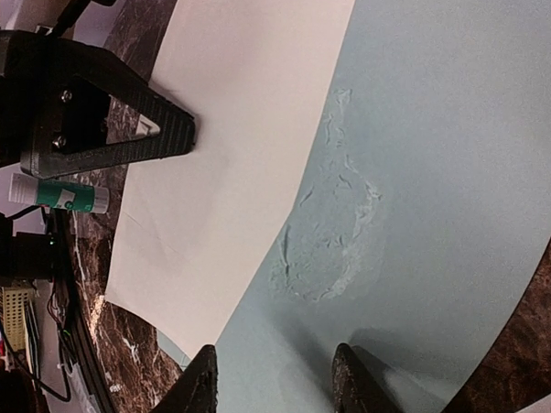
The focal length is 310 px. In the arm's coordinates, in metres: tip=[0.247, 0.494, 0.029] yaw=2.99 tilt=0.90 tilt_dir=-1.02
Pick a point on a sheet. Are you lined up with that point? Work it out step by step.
Sheet: pixel (249, 52)
Where the gripper would land if lowered straight down: (301, 349)
Error right in the image: about -0.013 m
Error up in the image: about 0.118 m
Image right, in the arm's axes = (cos(yaw), sin(yaw)) = (cos(2.99), sin(2.99)) = (-0.989, 0.151)
Image up, in the arm's axes = (-sin(yaw), cos(yaw)) = (-0.151, -0.989)
Move = error right * image right + error up * image up = -0.013 * (-0.989, 0.151) + 0.118 * (-0.151, -0.989) = (-0.005, -0.119) m
Goal = tip + move = (0.247, 0.494) + (-0.005, -0.119) = (0.242, 0.375) m
Length of the move = sqrt((-0.005)^2 + (-0.119)^2) = 0.119 m
Lined up (within 0.02 m)? 0.119 >= 0.02, so no
